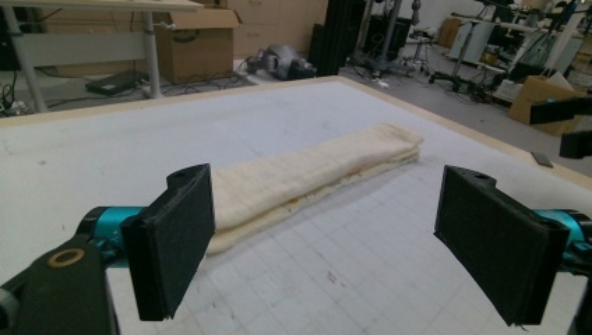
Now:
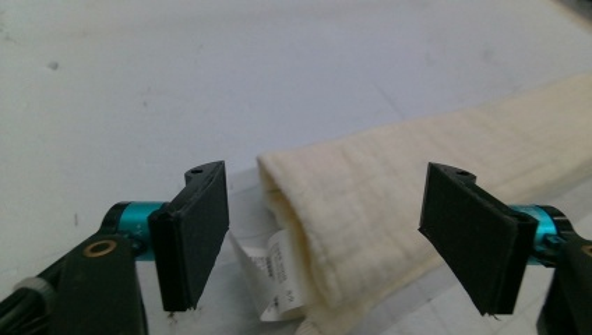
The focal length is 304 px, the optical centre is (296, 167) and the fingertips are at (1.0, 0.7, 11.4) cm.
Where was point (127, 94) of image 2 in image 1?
[91, 170]
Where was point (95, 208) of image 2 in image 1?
[74, 221]
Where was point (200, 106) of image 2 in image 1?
[138, 170]
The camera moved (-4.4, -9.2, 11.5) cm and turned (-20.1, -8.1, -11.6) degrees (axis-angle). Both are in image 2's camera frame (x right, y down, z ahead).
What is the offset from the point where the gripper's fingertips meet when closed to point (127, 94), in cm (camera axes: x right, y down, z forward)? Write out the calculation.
In image 1: (91, 170)
Lens distortion: small
With the camera's turn undone = (91, 170) rotated by (20.1, 8.1, 11.6) degrees = (149, 26)
Disparity in y = 26 - 94 = -68 px
Pixels from centre = 26 - 167 = -141 px
Depth = (focal length * move down - pixels from centre * move ahead) / disparity = (304 * (-9.2) - (-141) * 11.5) / (-68) = (-2796.8 - (-1621.5)) / (-68) = -1175.3 / (-68) = 17.3 cm
Right of the camera = (x - centre x) * depth / focal length = (127 - 296) * 17.3 / 304 = -9.6 cm
Down from the camera = (y - centre y) * depth / focal length = (94 - 167) * 17.3 / 304 = -4.2 cm
Offset = (right, down, depth) - fingertips = (-9.6, -4.2, 17.3) - (1.0, 0.7, 11.4) = (-10.6, -4.9, 5.9) cm
Is that point where the fingertips would close? no
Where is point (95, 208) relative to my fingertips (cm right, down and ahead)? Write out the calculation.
In image 1: (74, 221)
Lens distortion: small
With the camera's turn undone = (74, 221) rotated by (20.1, 8.1, 11.6) degrees = (135, 75)
Disparity in y = 75 - 208 = -133 px
Pixels from centre = 75 - 167 = -92 px
Depth = (focal length * move down - pixels from centre * move ahead) / disparity = (304 * (-9.2) - (-92) * 11.5) / (-133) = (-2796.8 - (-1058)) / (-133) = -1738.8 / (-133) = 13.1 cm
Right of the camera = (x - centre x) * depth / focal length = (95 - 296) * 13.1 / 304 = -8.7 cm
Down from the camera = (y - centre y) * depth / focal length = (208 - 167) * 13.1 / 304 = 1.8 cm
Offset = (right, down, depth) - fingertips = (-8.7, 1.8, 13.1) - (1.0, 0.7, 11.4) = (-9.7, 1.1, 1.7) cm
Is that point where the fingertips would close? no
